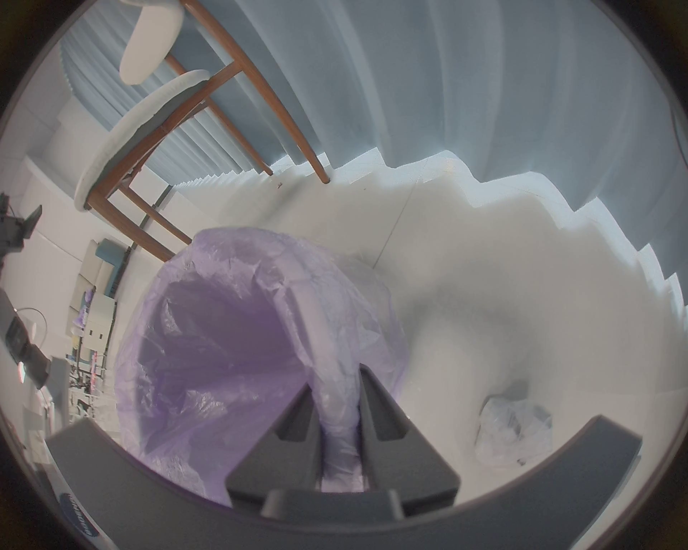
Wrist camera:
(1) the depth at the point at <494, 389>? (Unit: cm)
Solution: 20.0 centimeters
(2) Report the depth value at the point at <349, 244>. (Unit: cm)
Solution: 40.3 centimeters
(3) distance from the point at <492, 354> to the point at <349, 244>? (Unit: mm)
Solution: 338 millimeters
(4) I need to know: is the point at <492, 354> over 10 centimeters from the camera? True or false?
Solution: true
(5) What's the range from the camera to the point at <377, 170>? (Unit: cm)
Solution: 47.6 centimeters
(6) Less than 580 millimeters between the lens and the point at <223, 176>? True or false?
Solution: false
